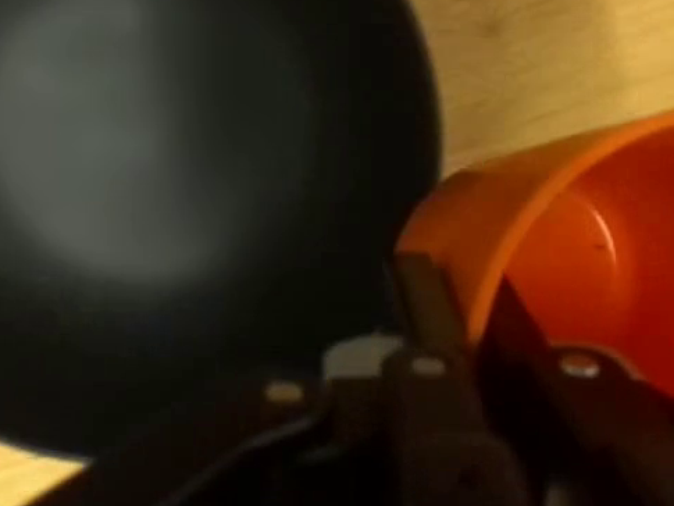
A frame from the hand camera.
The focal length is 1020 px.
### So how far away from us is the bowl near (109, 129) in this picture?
31.7 cm from the camera.

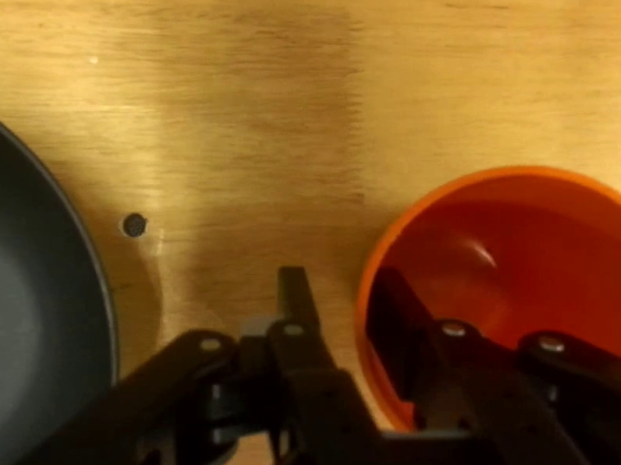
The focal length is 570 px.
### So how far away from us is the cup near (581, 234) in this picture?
19.0 cm from the camera.

